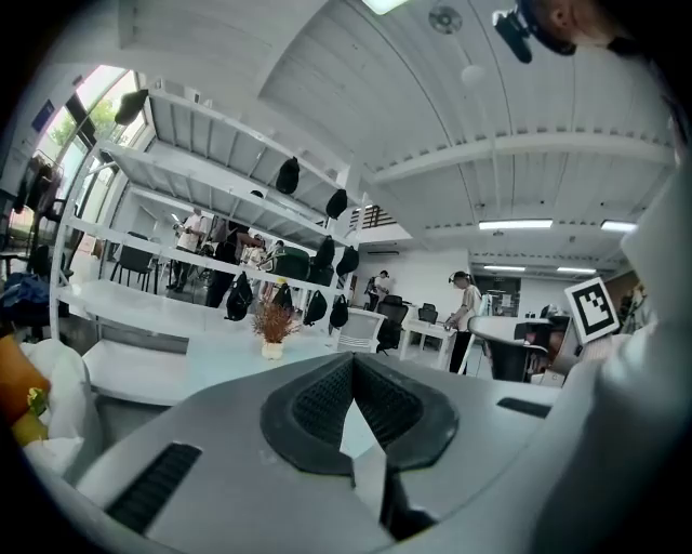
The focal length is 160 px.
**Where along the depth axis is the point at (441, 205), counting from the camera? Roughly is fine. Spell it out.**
Two hundred seventy-one centimetres.

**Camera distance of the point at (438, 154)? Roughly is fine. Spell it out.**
One hundred fifty-nine centimetres.

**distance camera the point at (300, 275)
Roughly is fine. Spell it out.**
One hundred twenty-four centimetres.

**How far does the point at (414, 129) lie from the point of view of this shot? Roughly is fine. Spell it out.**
One hundred forty-two centimetres.

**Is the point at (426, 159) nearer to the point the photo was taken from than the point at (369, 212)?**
Yes.

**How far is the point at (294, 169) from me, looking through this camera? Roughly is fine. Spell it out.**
Ninety-one centimetres.

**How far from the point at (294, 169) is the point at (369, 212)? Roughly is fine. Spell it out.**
Four hundred seventy-three centimetres.

